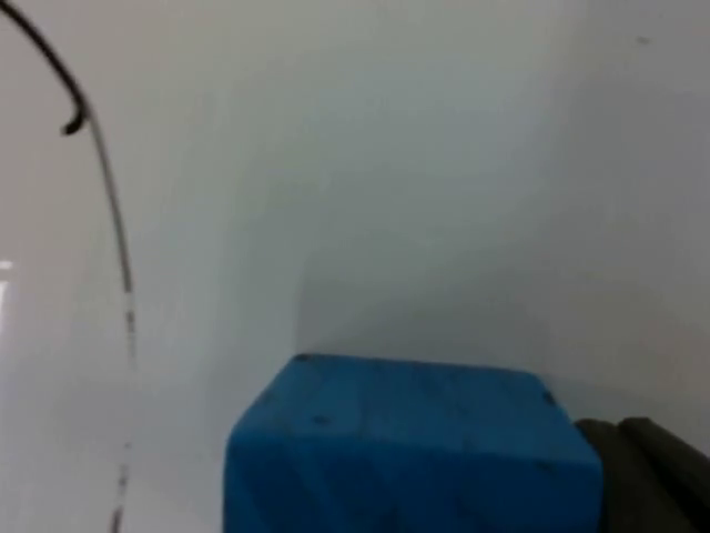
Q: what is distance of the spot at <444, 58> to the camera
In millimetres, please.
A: 135 mm
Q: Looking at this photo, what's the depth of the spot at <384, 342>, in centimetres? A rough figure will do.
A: 14 cm
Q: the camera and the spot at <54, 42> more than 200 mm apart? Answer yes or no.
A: no
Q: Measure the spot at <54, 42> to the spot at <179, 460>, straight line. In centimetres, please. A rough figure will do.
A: 9 cm
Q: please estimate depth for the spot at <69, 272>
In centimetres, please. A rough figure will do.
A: 15 cm
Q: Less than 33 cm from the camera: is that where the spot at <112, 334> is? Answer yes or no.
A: yes
